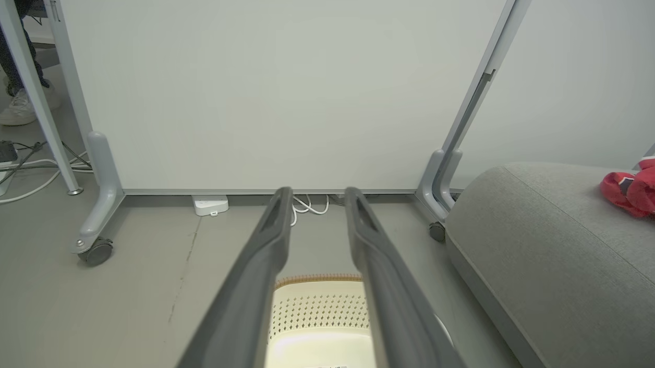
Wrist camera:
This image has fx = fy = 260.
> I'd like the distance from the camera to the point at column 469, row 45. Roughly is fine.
~64 cm
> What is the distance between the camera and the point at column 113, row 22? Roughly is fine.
~46 cm
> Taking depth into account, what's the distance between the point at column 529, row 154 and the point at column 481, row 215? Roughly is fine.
~58 cm
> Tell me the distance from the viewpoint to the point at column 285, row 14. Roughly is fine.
~52 cm
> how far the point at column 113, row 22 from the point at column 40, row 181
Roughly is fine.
~64 cm
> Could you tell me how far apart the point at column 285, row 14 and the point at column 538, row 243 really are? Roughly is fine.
~67 cm
